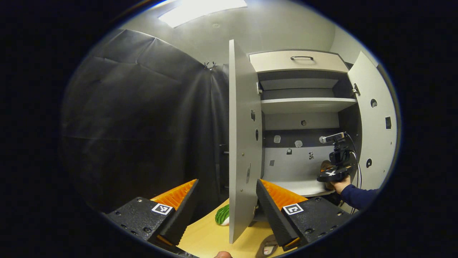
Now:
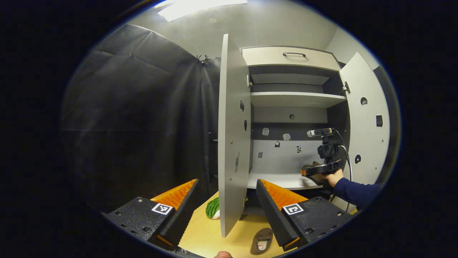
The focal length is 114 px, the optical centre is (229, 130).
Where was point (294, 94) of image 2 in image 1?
[305, 100]
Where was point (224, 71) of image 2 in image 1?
[233, 79]
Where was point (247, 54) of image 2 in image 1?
[255, 60]
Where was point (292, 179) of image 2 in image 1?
[303, 186]
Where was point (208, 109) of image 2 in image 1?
[219, 117]
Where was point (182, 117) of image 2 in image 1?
[193, 125]
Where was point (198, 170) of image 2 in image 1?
[209, 179]
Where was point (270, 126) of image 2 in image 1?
[282, 133]
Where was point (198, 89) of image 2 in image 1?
[207, 96]
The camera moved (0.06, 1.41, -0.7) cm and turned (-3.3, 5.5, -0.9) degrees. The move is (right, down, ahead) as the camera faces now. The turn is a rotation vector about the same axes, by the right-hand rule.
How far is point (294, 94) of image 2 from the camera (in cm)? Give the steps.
Match in image 1: (305, 100)
Lens distortion: too large to triangulate
Depth ≈ 40.6 cm
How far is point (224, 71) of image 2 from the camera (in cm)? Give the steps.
Match in image 1: (233, 79)
Lens distortion: too large to triangulate
Depth ≈ 22.9 cm
